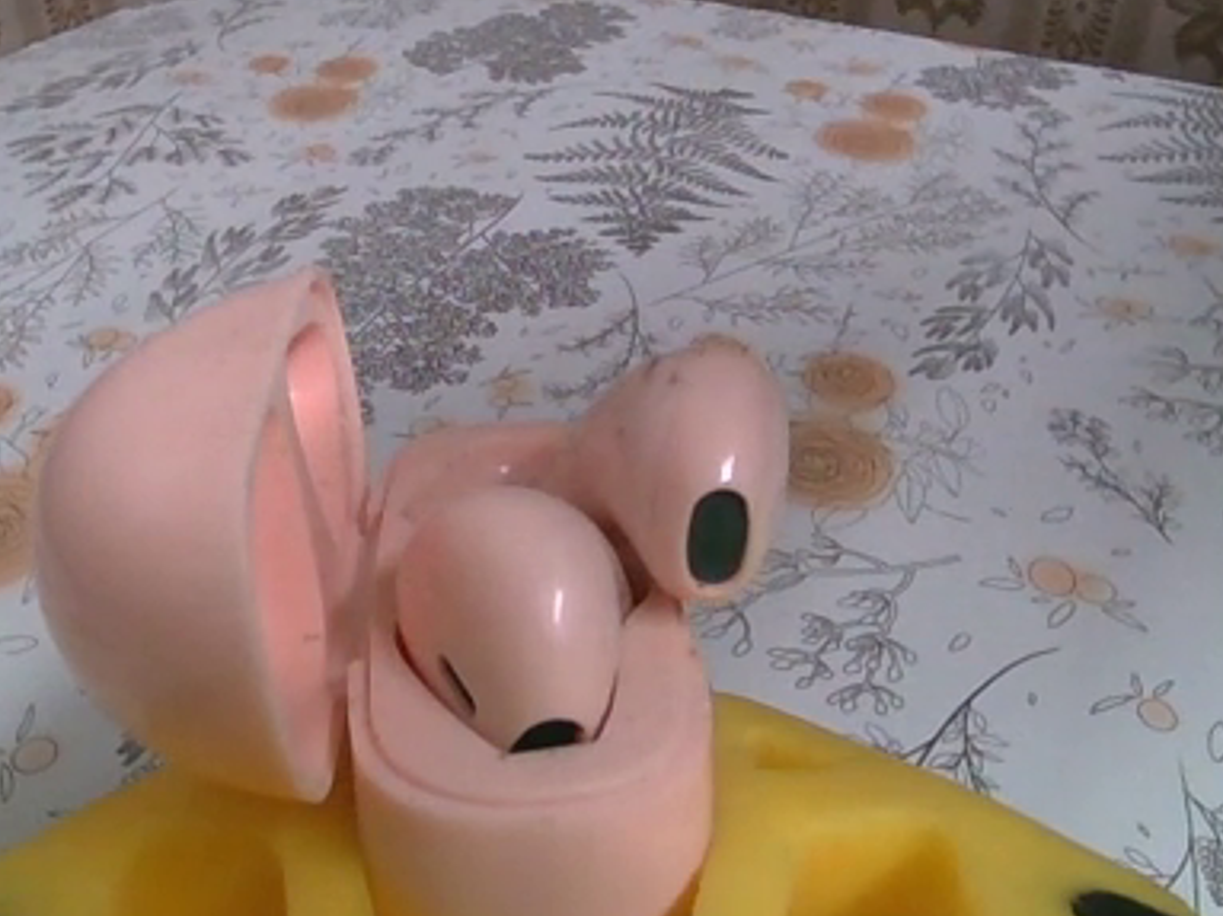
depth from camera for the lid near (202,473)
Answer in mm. 62
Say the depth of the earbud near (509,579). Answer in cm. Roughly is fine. 7
